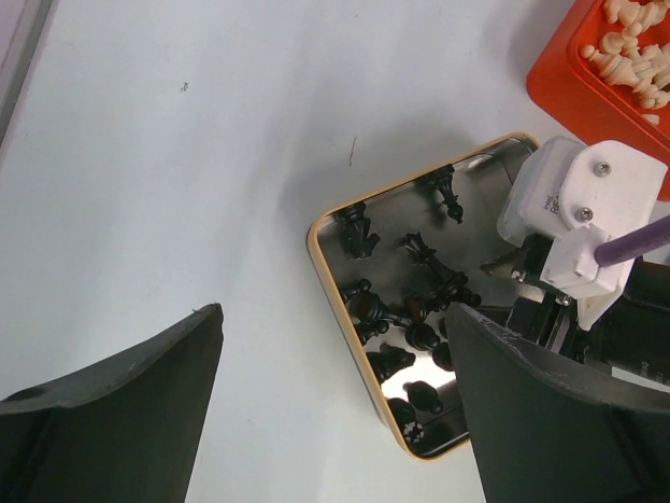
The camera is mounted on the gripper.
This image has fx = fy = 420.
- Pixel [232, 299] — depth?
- 31.7 centimeters or so.
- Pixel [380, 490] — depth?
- 32.4 centimeters or so.
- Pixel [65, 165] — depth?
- 30.7 centimeters or so.
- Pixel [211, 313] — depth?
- 13.8 centimeters or so.
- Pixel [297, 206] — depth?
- 32.8 centimeters or so.
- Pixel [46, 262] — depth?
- 30.1 centimeters or so.
